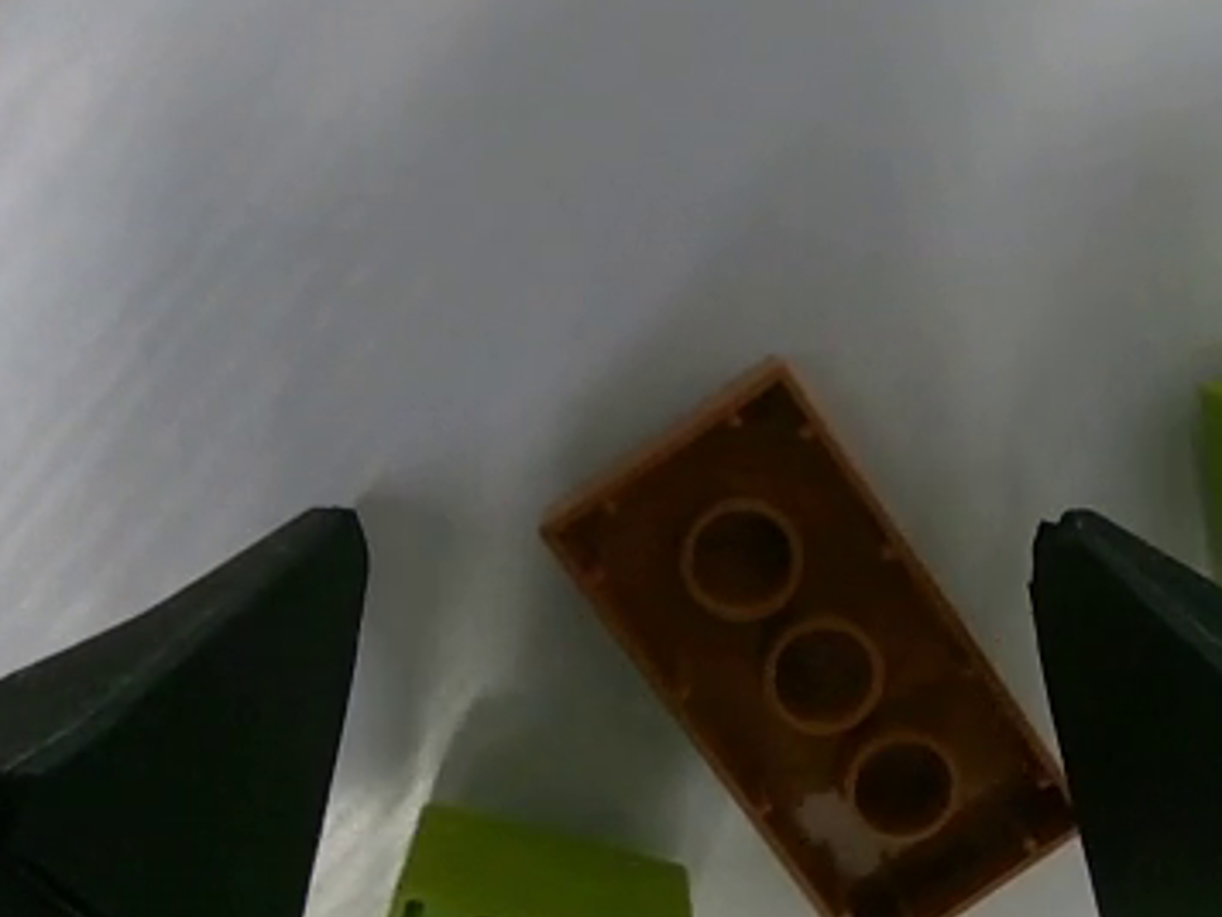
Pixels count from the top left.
real length of the orange-brown brick: 63 millimeters
object width the orange-brown brick: 31 millimeters
distance from camera to the orange-brown brick: 151 millimeters
